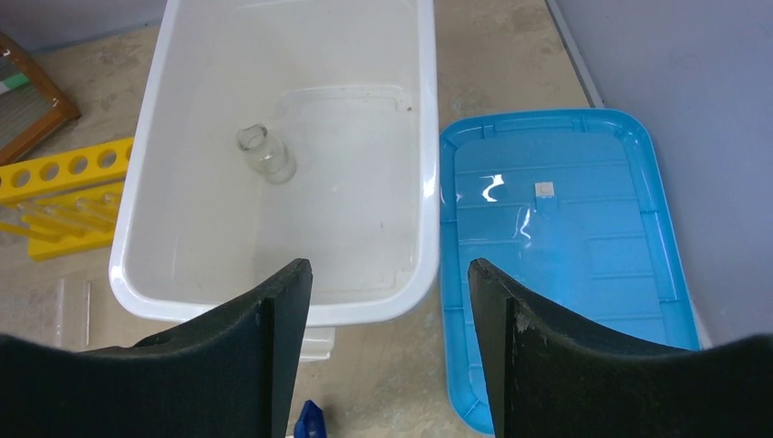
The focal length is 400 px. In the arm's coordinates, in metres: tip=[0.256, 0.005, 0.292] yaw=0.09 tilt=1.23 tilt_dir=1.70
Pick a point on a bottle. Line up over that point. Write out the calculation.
Bottle: at (269, 159)
Where the gripper would land: (411, 303)
Gap right in the image ≈ -0.156 m
Gap up in the image ≈ 0.169 m
Image right, in the arm's axes = (cos(yaw), sin(yaw)) = (cos(0.09), sin(0.09)) = (0.996, 0.090)
Image up, in the arm's axes = (-sin(yaw), cos(yaw)) = (-0.090, 0.996)
Move = gap right × image right + gap up × image up = -0.156 × (0.996, 0.090) + 0.169 × (-0.090, 0.996) = (-0.171, 0.154) m
New position = tip + move = (0.256, 0.005) + (-0.171, 0.154) = (0.085, 0.159) m
Length of the move = √((-0.171)² + 0.154²) = 0.230 m
Lined up to begin with (within 0.02 m)? 0.230 ≥ 0.02, so no
